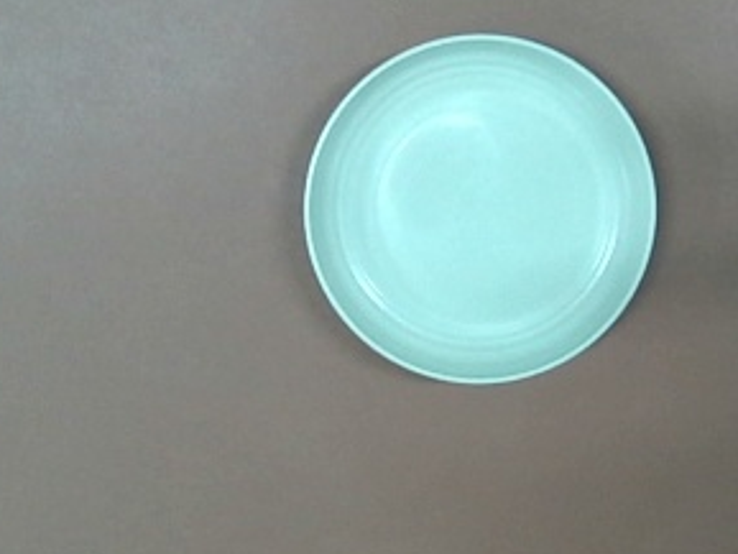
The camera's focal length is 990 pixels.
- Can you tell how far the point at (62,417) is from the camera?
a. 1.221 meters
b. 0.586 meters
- b
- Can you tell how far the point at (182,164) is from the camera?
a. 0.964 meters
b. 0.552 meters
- b
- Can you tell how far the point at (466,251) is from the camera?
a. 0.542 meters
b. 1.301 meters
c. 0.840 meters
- a
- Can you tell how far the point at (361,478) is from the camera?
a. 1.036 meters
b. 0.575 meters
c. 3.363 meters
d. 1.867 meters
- b
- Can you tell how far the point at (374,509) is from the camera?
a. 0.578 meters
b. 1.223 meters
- a
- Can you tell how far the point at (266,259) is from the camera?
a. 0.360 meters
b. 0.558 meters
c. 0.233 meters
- b
